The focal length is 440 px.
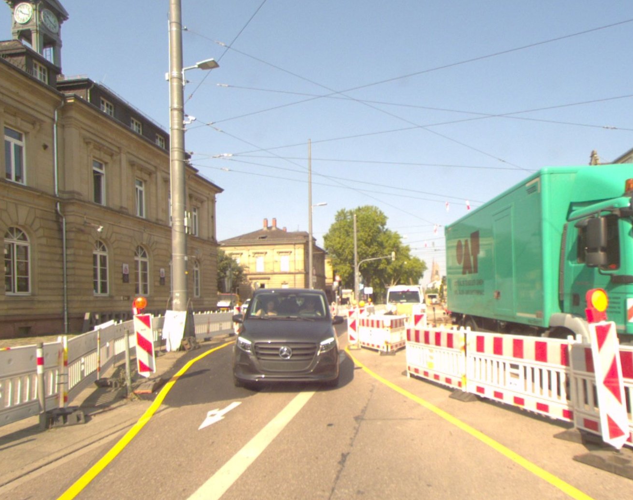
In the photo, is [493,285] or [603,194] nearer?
[603,194]

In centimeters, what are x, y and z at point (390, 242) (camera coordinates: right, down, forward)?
(1239, -104, 7117)

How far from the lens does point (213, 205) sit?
3539cm

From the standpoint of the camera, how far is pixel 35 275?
728 inches

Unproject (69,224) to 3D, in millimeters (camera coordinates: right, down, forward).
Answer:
(-10633, -1016, 20031)

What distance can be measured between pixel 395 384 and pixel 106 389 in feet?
17.8

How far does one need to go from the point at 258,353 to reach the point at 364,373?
143 inches

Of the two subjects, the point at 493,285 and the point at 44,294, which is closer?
the point at 493,285

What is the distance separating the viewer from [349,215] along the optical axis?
77079 mm

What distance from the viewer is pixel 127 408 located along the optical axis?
6943mm

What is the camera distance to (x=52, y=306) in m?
19.1

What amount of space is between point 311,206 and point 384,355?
22.0 m

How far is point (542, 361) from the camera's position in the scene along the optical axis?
4.98m

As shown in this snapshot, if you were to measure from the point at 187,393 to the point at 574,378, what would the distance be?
20.0ft

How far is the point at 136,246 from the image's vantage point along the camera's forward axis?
958 inches

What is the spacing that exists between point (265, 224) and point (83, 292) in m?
49.1

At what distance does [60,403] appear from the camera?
6.01 meters

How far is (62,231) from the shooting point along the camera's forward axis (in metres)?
20.0

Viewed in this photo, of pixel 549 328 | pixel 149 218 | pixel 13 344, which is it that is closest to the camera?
pixel 549 328

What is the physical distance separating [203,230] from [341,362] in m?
23.6

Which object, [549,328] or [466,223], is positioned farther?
[466,223]

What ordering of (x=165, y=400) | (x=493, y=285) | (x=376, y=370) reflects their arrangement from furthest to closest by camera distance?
(x=376, y=370), (x=493, y=285), (x=165, y=400)

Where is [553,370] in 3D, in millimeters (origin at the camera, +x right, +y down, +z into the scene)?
(2779, 1396, 4820)
